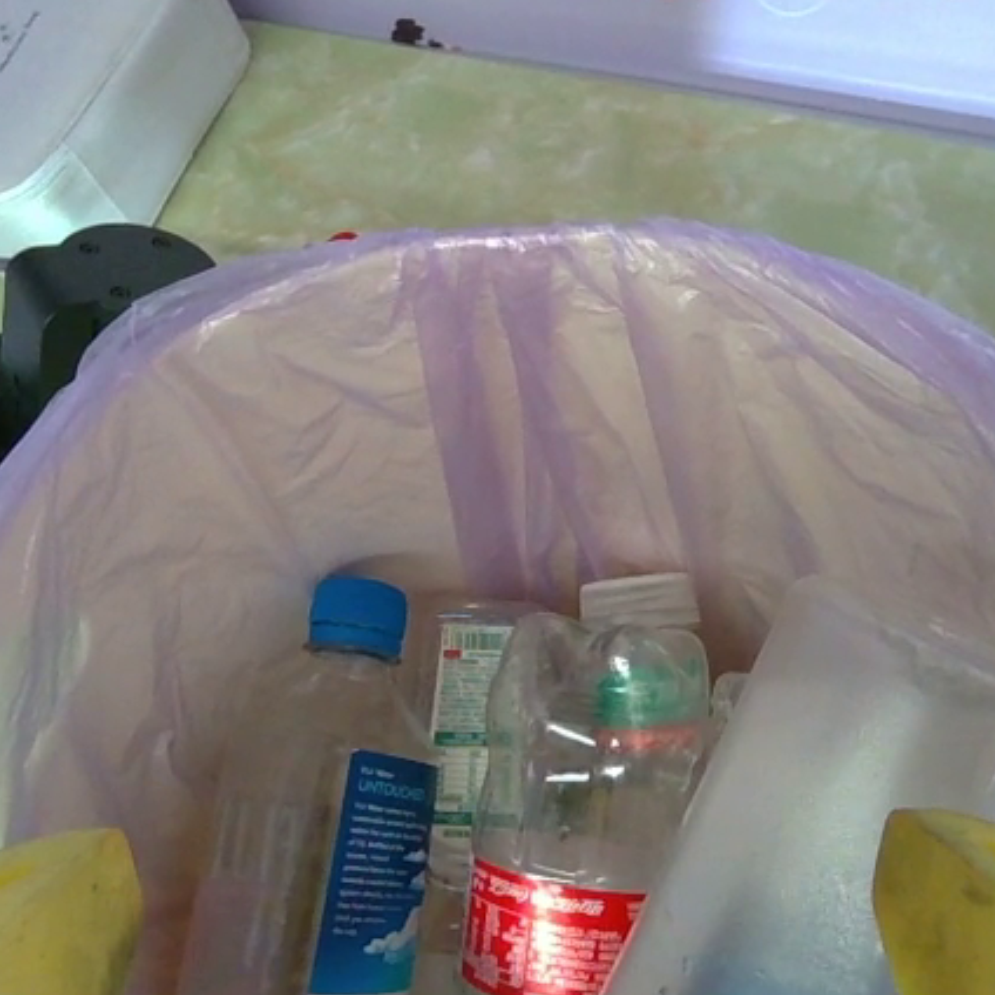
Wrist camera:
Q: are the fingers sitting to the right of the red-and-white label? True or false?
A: false
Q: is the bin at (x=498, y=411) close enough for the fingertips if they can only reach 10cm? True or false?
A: false
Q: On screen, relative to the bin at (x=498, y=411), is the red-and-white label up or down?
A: down
